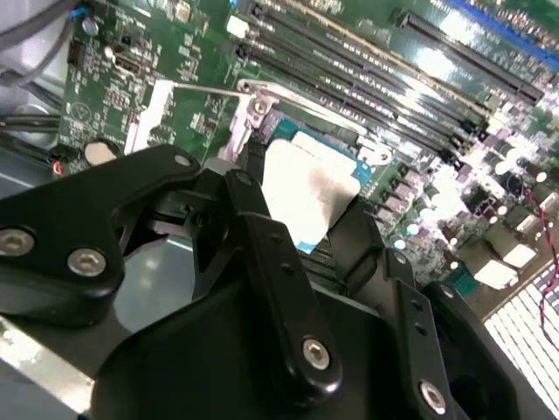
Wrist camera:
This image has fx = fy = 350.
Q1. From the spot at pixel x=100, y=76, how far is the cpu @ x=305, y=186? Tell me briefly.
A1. Around 14 cm, point to point.

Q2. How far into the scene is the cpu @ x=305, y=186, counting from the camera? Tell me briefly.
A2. Looks like 15 cm.

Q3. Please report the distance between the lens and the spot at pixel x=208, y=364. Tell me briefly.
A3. Looks like 6 cm.

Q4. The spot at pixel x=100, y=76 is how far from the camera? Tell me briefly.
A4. 20 cm from the camera.

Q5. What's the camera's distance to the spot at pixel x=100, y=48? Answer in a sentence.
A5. I'd estimate 19 cm.

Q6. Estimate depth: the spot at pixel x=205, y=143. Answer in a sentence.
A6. The depth is 22 cm.

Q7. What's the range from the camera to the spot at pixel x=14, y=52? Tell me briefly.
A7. 21 cm from the camera.

